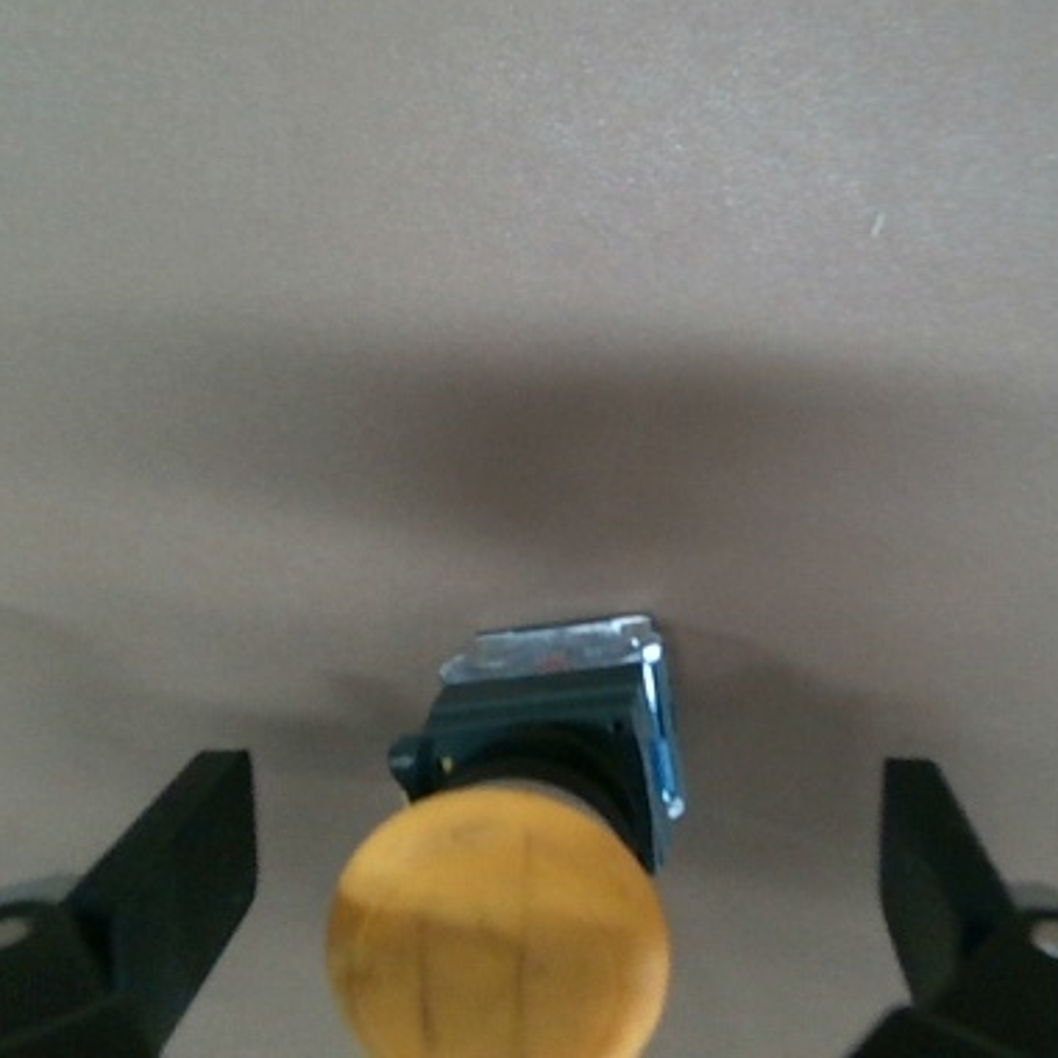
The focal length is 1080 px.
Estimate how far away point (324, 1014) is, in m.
0.203
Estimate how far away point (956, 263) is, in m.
0.183
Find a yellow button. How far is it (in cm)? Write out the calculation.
Pixel: (496, 931)
Endpoints: (329, 922), (664, 922)
Size in the image = 664 − 329 = 335 px
Real size ≈ 3.7 cm
Depth = focal length × real size / size in the image = 1080 × 3.7 / 335 = 11.9 cm
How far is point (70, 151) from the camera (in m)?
0.186
